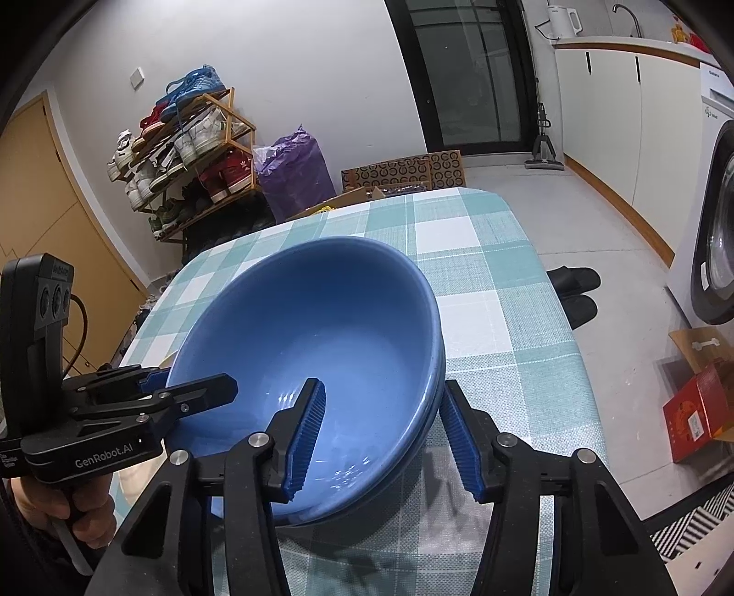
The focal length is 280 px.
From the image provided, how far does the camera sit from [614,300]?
682 millimetres

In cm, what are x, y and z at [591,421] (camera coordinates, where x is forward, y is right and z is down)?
(15.0, 15.2, 7.5)

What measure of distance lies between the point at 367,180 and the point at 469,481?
3.770 feet

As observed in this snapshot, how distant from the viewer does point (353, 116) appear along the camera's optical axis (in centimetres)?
89.1

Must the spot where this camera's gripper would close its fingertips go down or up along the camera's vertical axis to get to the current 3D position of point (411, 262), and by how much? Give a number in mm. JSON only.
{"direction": "up", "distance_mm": 64}

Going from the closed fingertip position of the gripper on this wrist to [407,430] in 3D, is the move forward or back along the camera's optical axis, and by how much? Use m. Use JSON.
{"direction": "back", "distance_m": 0.044}

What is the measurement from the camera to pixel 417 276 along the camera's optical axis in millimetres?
132

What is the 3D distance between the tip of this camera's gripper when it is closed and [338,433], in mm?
60

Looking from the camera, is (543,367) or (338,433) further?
(543,367)

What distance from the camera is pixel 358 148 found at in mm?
997

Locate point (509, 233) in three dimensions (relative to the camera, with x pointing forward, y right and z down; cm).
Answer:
(31.3, 16.0, -10.4)

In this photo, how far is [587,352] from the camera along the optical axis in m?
0.61

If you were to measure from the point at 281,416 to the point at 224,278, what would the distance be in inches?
16.72

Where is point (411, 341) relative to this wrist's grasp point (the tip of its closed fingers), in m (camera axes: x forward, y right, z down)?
(0.023, 0.016, -0.023)

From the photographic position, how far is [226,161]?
81.0 centimetres

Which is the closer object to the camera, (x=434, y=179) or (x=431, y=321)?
(x=431, y=321)

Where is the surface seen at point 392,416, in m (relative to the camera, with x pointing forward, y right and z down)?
(0.153, 0.007, 0.057)

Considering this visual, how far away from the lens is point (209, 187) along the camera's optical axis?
87.5 cm

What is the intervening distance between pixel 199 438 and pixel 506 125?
6.510 feet

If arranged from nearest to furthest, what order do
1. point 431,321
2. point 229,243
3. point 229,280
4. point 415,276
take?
point 431,321
point 415,276
point 229,280
point 229,243

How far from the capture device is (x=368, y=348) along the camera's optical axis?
187 mm

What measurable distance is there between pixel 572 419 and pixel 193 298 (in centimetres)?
55.4

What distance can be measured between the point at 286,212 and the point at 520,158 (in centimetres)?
151.5

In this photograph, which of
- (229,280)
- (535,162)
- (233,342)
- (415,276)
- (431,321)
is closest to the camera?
(431,321)

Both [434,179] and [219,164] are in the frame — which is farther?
[434,179]

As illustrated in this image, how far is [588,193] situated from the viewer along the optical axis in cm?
112.0

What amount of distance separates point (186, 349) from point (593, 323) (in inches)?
36.12
